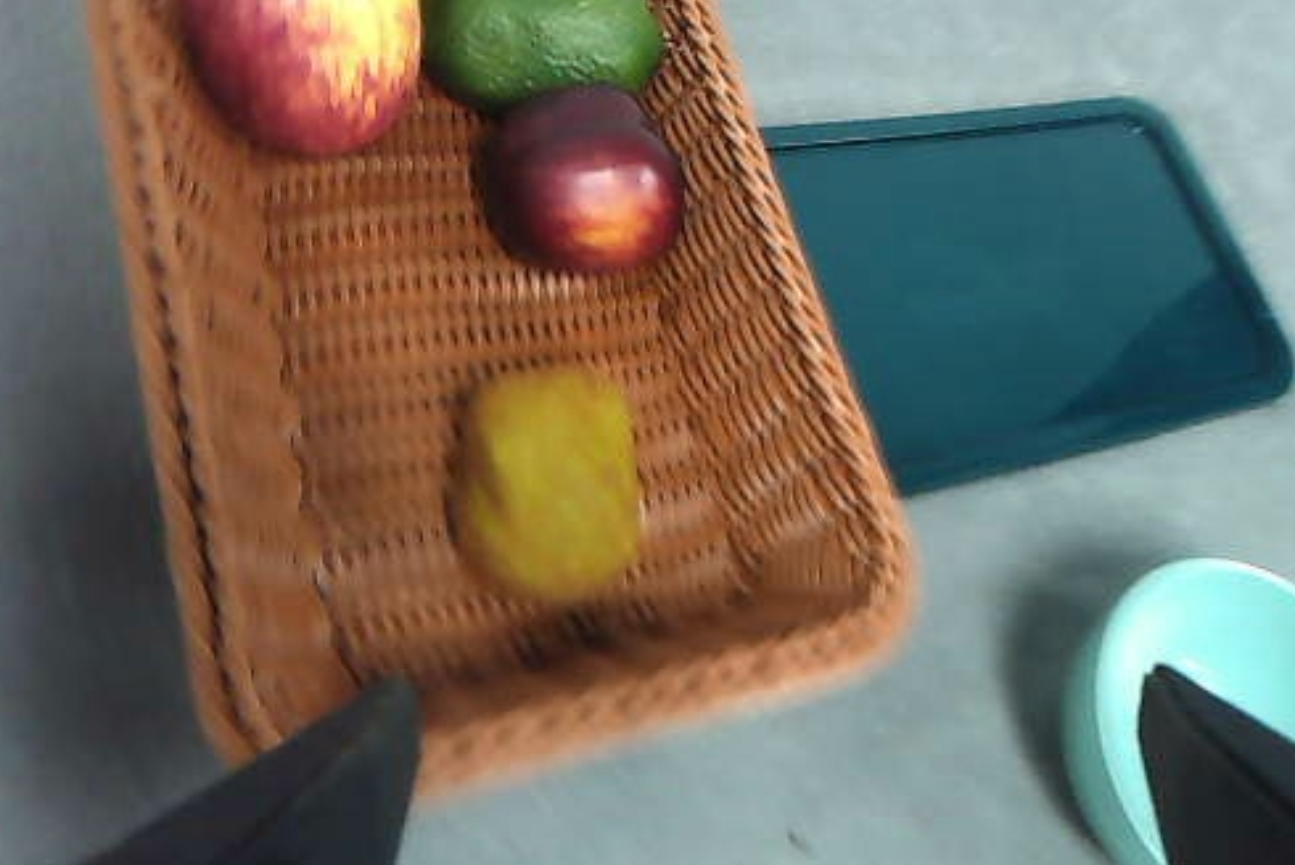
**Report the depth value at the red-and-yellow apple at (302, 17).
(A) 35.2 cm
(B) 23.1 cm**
(A) 35.2 cm

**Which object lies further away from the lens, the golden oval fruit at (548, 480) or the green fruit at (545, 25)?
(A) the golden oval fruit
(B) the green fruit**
(B) the green fruit

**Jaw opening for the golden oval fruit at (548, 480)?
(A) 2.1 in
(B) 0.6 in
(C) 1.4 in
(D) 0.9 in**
(A) 2.1 in

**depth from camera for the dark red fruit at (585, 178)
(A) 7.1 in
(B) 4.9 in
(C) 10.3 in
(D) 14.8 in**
(D) 14.8 in

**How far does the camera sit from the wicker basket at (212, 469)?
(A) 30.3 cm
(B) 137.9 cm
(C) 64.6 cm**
(A) 30.3 cm

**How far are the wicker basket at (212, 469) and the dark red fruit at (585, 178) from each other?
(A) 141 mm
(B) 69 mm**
(A) 141 mm

